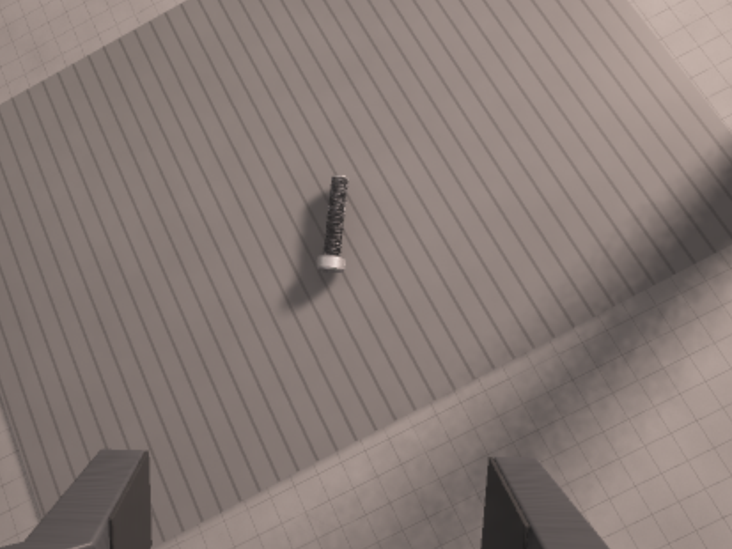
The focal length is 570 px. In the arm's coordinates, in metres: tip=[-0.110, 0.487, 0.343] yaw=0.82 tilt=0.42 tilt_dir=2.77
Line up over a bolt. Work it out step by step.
Bolt: pixel (334, 227)
Spot straight below the gripper: (383, 401)
Error right in the picture: about -0.031 m
Error up in the picture: about 0.108 m
Picture right, in the arm's axes = (cos(yaw), sin(yaw)) = (cos(0.82), sin(0.82)) = (0.682, 0.731)
Picture up, in the arm's axes = (-sin(yaw), cos(yaw)) = (-0.731, 0.682)
Move = error right * picture right + error up * picture up = -0.031 * (0.682, 0.731) + 0.108 * (-0.731, 0.682) = (-0.100, 0.051) m
Target = tip + move = (-0.110, 0.487) + (-0.100, 0.051) = (-0.210, 0.538) m
Distance to move = sqrt((-0.100)^2 + 0.051^2) = 0.112 m
Lined up before the move (within 0.02 m)? 0.112 >= 0.02, so no
